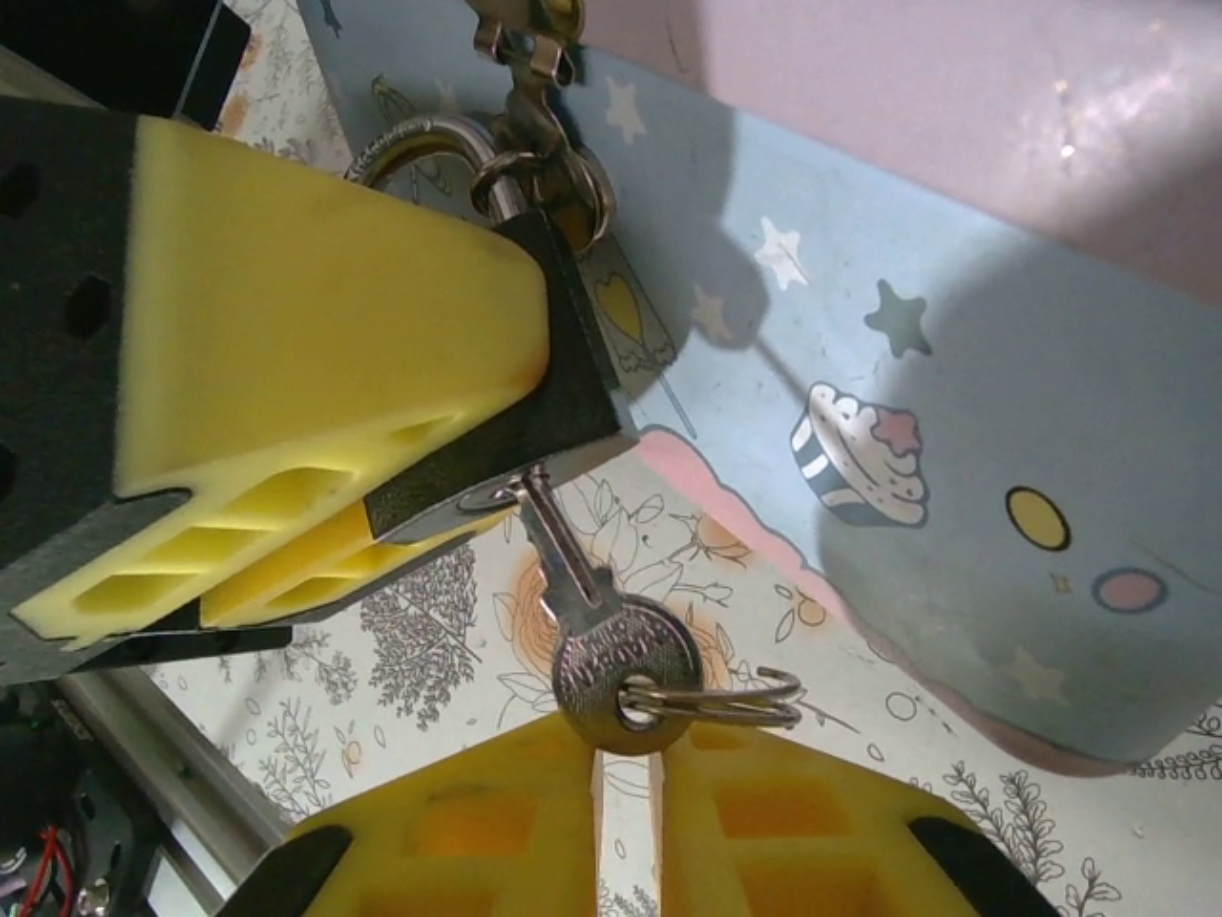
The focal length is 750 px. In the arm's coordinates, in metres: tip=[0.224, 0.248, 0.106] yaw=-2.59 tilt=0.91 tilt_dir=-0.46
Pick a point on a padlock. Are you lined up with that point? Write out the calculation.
Padlock: at (579, 392)
Spot straight below the gripper: (855, 711)
Error right in the image ~ 0.012 m (as if seen from straight overhead; perspective puts the point's pixel left of the landing spot)
Error up in the image ~ 0.036 m
Image right, in the arm's axes = (cos(yaw), sin(yaw)) = (cos(-2.59), sin(-2.59)) = (-0.852, -0.524)
Image up, in the arm's axes = (-sin(yaw), cos(yaw)) = (0.524, -0.852)
Move = error right * image right + error up * image up = 0.012 * (-0.852, -0.524) + 0.036 * (0.524, -0.852) = (0.009, -0.037) m
New position = tip + move = (0.224, 0.248) + (0.009, -0.037) = (0.233, 0.211) m
Length of the move = sqrt(0.009**2 + (-0.037)**2) = 0.038 m
Lined up (within 0.02 m)? 0.038 >= 0.02, so no
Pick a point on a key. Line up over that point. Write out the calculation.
Key: at (611, 669)
Spot straight below the gripper: (855, 711)
Error right in the image ~ 0.009 m (as if seen from straight overhead; perspective puts the point's pixel left of the landing spot)
Error up in the image ~ 0.009 m
Image right, in the arm's axes = (cos(yaw), sin(yaw)) = (cos(-2.59), sin(-2.59)) = (-0.852, -0.524)
Image up, in the arm's axes = (-sin(yaw), cos(yaw)) = (0.524, -0.852)
Move = error right * image right + error up * image up = 0.009 * (-0.852, -0.524) + 0.009 * (0.524, -0.852) = (-0.003, -0.012) m
New position = tip + move = (0.224, 0.248) + (-0.003, -0.012) = (0.221, 0.236) m
Length of the move = sqrt((-0.003)**2 + (-0.012)**2) = 0.012 m
Already lined up (within 0.02 m)? 0.012 < 0.02, so yes
